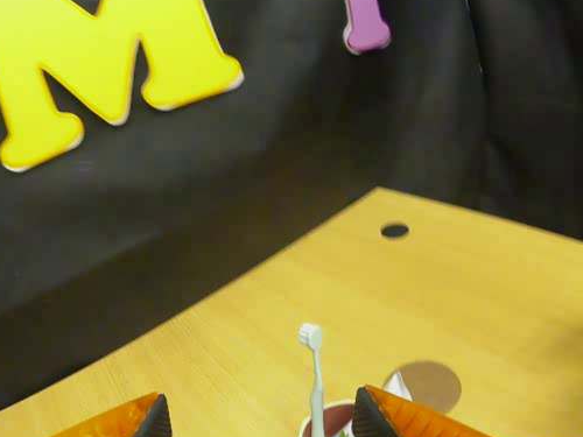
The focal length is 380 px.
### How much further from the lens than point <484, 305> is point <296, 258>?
around 0.21 meters

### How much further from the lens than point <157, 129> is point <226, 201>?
around 0.10 meters

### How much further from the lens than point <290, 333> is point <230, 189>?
around 0.09 meters

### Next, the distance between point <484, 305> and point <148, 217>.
around 0.52 meters

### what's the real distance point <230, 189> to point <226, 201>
around 0.02 meters

